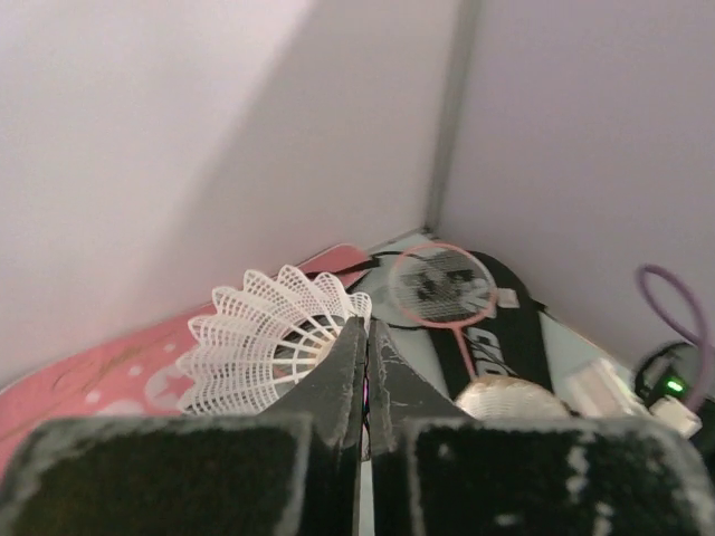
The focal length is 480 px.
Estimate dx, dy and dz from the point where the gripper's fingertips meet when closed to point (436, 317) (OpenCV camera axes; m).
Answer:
(0.142, 0.074, 0.732)

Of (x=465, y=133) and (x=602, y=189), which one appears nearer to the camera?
(x=602, y=189)

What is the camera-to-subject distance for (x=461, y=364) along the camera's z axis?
31.73 inches

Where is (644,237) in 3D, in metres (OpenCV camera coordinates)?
(0.494, -0.053, 0.804)

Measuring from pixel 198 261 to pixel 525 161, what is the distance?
647mm

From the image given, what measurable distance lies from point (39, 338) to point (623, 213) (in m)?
0.959

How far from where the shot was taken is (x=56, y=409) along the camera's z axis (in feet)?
2.242

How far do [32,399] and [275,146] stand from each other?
1.704ft

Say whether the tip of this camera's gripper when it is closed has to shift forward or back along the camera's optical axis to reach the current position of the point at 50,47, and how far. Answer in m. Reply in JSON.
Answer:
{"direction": "forward", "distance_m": 0.401}

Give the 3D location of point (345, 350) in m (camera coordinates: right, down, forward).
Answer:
(-0.003, 0.019, 0.111)

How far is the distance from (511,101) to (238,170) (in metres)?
0.534

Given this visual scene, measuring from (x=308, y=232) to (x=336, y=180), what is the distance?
0.388 feet

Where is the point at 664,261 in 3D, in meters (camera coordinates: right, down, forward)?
(0.520, -0.010, 0.791)

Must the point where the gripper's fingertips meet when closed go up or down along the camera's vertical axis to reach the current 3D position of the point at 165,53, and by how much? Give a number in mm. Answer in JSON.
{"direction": "up", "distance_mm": 297}

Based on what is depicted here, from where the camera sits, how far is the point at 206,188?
2.519 ft

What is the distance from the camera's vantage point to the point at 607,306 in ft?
2.957

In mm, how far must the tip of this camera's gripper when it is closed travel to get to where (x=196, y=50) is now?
628

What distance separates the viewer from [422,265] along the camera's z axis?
100.1 cm

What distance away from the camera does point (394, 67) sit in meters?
0.890

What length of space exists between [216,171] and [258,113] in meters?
0.113

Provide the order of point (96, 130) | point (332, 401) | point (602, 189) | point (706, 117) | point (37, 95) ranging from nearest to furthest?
point (332, 401), point (37, 95), point (96, 130), point (706, 117), point (602, 189)

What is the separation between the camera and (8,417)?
66.5 centimetres

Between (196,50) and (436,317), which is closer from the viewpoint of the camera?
(196,50)

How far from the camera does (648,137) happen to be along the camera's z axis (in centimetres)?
74.6

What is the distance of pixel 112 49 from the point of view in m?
0.589

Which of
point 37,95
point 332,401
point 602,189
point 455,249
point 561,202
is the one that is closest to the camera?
point 332,401

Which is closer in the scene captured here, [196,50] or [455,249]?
[196,50]
